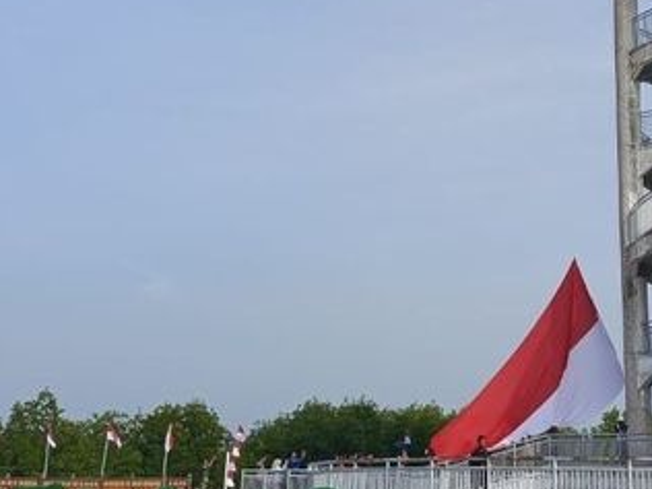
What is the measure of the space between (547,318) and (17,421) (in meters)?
46.8

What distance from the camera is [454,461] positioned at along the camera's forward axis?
1892 cm

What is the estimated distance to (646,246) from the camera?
25606 mm

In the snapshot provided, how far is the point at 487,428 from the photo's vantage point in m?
22.1

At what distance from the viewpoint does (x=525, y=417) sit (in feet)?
72.6

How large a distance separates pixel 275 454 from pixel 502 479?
50.9m

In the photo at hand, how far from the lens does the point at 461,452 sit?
21308 mm

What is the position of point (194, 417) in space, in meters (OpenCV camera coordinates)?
(-7.50, 10.23, 62.33)

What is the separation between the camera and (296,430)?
2687 inches

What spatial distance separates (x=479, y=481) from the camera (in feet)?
59.5

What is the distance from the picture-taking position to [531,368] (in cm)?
2290

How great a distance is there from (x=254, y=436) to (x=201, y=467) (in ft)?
41.1

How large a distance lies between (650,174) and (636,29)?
4662 millimetres

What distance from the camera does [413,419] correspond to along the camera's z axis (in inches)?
2693

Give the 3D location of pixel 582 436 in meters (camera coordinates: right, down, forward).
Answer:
(6.17, 4.63, 23.71)

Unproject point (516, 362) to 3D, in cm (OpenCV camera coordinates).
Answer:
(445, 275, 2313)

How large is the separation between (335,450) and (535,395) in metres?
44.4
